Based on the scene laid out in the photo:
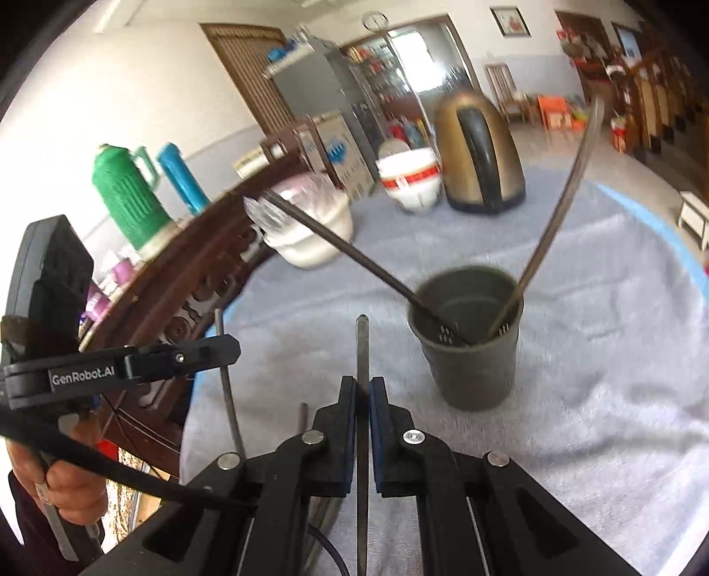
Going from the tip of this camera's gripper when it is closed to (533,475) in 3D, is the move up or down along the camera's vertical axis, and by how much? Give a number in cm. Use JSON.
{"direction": "down", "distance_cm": 8.8}

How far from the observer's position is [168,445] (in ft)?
1.30

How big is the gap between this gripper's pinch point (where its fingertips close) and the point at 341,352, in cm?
20.3

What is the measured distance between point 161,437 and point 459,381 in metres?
0.54

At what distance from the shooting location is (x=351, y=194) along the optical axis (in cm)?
203.5

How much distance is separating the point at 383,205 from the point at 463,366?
517mm

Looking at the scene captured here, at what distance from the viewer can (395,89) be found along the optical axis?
319.6 centimetres

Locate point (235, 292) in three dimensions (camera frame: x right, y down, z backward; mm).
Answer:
(-293, -47, -602)

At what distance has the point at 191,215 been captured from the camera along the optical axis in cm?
62.1

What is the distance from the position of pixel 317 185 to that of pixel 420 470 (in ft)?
1.52

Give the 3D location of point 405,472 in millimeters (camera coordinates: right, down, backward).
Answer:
(14, 47, -69)

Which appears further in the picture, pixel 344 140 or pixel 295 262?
pixel 344 140

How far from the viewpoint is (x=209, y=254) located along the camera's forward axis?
1.759 feet

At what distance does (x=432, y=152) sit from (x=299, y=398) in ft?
1.52

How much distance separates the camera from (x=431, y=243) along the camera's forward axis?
1.352ft

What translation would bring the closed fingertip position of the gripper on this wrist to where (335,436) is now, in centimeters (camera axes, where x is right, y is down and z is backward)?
(-0.9, 0.4, 4.7)

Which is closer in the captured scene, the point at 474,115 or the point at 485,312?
the point at 485,312

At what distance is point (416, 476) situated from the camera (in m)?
0.07

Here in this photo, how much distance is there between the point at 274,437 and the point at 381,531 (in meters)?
0.16

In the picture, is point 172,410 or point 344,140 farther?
point 344,140

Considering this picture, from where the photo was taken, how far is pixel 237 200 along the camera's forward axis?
0.60 metres

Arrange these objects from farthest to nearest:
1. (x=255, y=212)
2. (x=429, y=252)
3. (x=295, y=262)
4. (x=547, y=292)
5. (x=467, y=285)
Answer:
(x=295, y=262) → (x=255, y=212) → (x=429, y=252) → (x=547, y=292) → (x=467, y=285)

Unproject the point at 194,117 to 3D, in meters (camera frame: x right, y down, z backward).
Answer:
(-1.212, -1.437, -1.337)

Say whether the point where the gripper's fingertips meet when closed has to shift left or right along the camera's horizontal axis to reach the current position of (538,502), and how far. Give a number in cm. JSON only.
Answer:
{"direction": "right", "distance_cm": 4.6}

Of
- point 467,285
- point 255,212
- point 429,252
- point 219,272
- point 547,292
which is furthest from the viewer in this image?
point 219,272

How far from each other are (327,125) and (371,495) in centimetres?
231.3

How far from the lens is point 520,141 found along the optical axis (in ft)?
7.54
